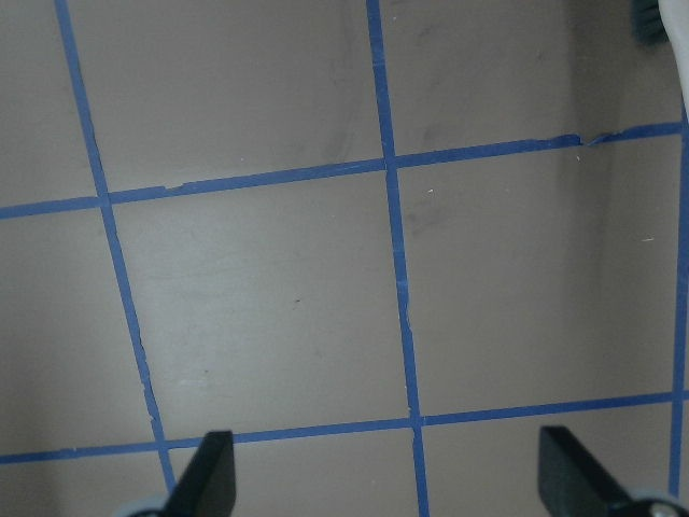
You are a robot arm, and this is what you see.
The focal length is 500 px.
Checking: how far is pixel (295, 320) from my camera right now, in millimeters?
The depth is 446 millimeters.
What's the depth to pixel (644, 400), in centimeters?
Its depth is about 45.4 centimeters.
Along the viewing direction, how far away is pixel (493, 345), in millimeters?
446 millimeters, roughly.
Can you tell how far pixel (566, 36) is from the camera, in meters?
About 0.382 meters.
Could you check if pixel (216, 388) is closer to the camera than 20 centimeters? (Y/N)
N.
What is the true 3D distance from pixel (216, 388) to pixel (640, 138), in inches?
~16.7 inches
